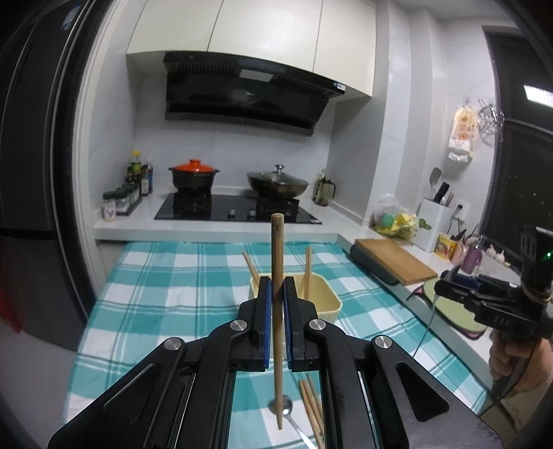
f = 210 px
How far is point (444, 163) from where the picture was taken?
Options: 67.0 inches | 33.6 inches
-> 33.6 inches
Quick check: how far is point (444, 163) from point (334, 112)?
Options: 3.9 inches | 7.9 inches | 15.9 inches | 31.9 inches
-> 31.9 inches
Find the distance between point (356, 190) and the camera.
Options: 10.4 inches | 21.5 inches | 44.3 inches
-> 44.3 inches
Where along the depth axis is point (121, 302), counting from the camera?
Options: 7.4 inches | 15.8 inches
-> 15.8 inches
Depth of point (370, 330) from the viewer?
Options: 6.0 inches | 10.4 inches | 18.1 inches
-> 18.1 inches
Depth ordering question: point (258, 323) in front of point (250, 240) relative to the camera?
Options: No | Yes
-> Yes
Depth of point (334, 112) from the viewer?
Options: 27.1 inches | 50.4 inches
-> 50.4 inches
